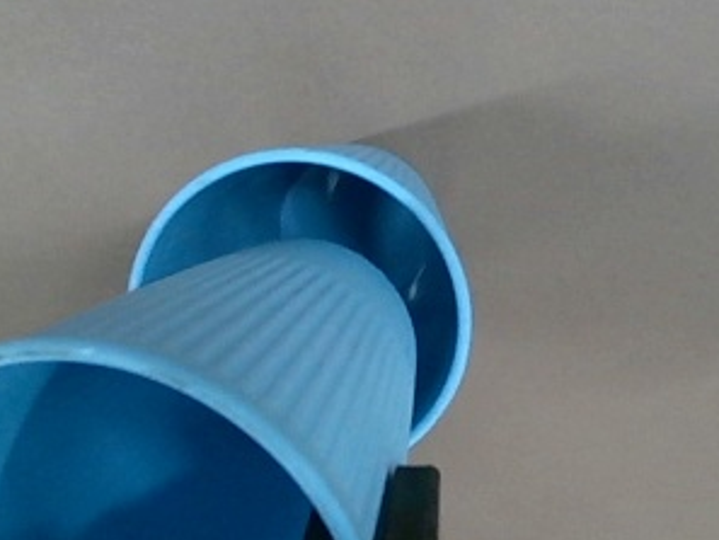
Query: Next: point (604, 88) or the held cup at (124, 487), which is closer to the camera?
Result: The held cup at (124, 487).
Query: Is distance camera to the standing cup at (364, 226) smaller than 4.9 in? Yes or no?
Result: No.
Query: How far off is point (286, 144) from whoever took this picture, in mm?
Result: 322 mm.
